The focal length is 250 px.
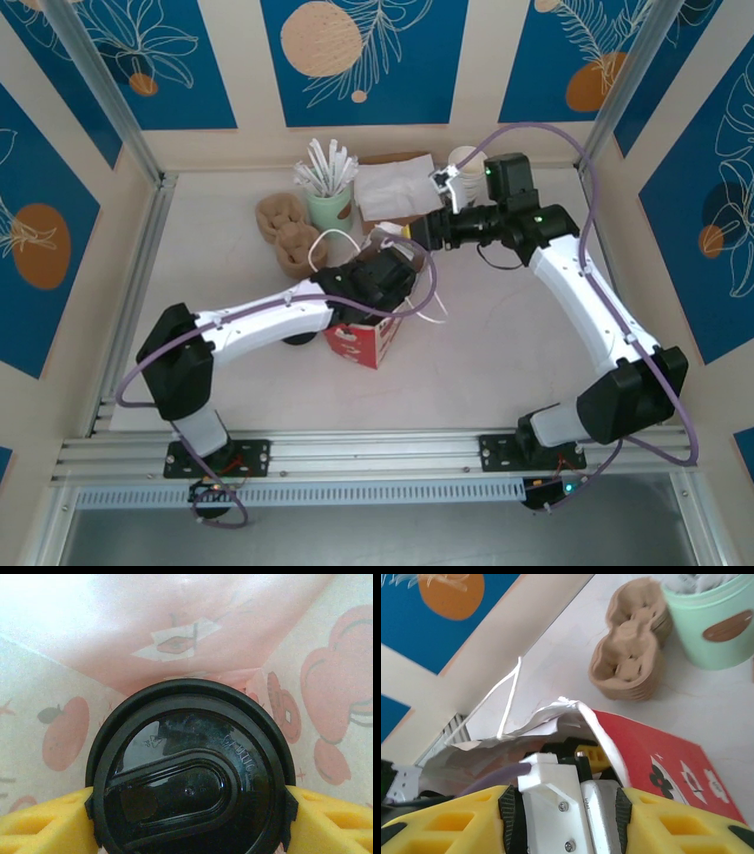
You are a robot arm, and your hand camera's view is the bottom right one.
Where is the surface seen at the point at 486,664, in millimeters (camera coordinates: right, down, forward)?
(-255, -155, 758)

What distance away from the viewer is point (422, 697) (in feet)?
2.32

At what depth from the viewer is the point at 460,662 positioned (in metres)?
0.71

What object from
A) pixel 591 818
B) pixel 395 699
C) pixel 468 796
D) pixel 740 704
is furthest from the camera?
pixel 395 699

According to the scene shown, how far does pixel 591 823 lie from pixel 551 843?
28 millimetres

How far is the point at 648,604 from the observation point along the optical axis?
1.436 feet

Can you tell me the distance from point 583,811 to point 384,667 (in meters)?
0.70

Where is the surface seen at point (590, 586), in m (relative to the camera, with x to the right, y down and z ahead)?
(0.064, -0.358, 0.680)

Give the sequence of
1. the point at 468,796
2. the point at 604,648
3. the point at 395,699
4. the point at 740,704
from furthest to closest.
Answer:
1. the point at 395,699
2. the point at 604,648
3. the point at 740,704
4. the point at 468,796

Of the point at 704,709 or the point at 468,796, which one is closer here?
the point at 468,796

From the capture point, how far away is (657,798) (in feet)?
0.26

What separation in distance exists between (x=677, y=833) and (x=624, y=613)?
1.437ft

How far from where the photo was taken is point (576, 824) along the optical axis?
128mm

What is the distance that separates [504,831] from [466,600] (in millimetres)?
690

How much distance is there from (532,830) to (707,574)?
0.966 ft

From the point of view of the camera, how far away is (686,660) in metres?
0.42

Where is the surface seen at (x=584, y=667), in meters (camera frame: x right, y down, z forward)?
(0.039, -0.106, 0.554)

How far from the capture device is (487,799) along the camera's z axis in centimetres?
7.8

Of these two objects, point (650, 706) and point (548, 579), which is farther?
point (548, 579)

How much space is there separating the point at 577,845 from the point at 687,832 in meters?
0.07

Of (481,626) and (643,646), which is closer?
(643,646)

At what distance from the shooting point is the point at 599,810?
0.13m

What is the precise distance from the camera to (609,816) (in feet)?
0.43
